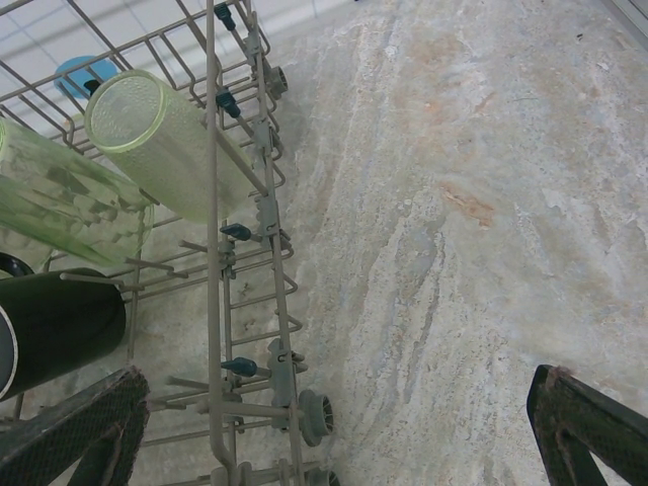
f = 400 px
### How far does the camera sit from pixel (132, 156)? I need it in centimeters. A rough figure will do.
24 cm or so.

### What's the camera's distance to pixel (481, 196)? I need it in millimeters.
322 mm or so.

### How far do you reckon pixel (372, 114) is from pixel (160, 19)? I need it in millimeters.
Best guess: 305 mm.

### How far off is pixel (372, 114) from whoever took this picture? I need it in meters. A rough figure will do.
Maybe 0.39 m.

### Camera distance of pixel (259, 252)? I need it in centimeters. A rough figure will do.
I'd say 36 cm.

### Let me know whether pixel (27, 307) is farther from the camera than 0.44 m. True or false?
false

